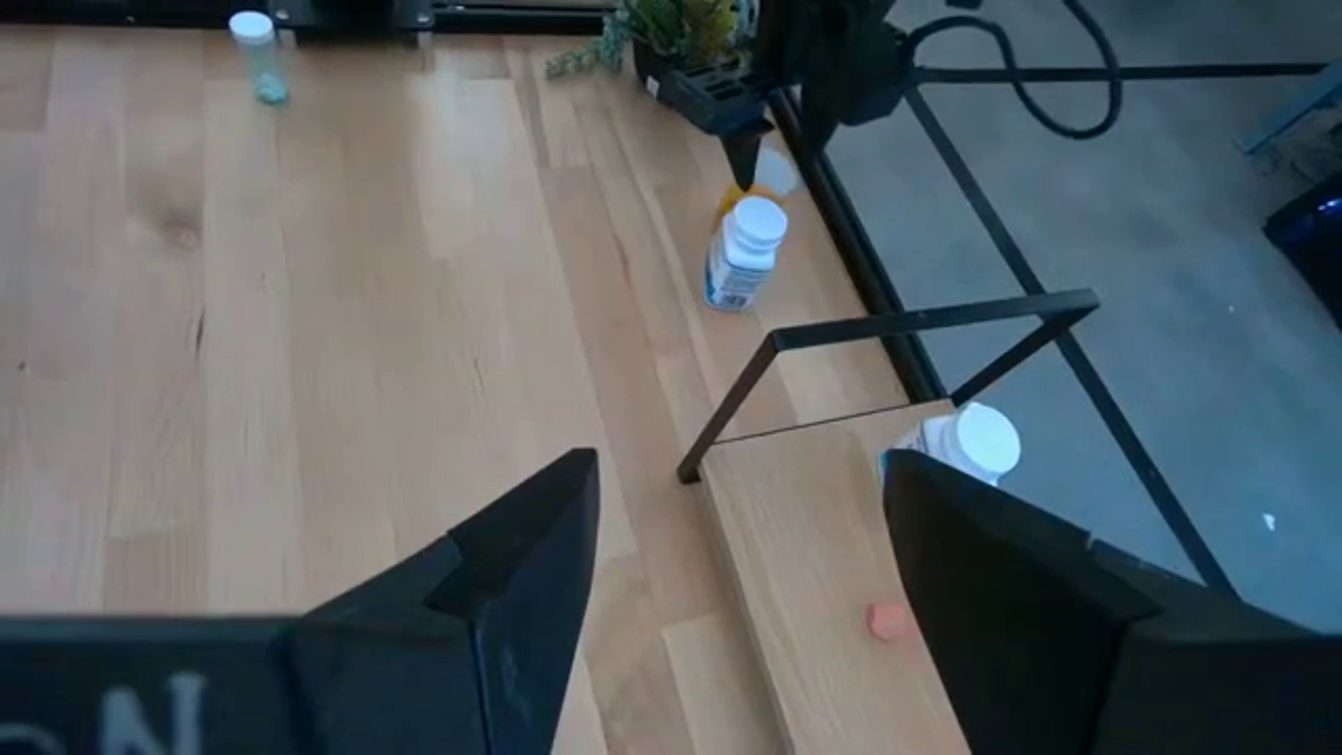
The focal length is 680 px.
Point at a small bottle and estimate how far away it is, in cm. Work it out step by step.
Position in the image: (743, 250)
Edges: (724, 309), (761, 197)
Size in the image = √((761 - 724)² + (309 - 197)²) = 118 px
Real size ≈ 8.9 cm
Depth = focal length · real size / size in the image = 680 · 8.9 / 118 = 51.3 cm
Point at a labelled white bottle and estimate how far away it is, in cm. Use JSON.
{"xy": [967, 439], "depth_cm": 36.7}
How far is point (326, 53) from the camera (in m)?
0.559
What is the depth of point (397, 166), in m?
0.522
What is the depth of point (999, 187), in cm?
202.6
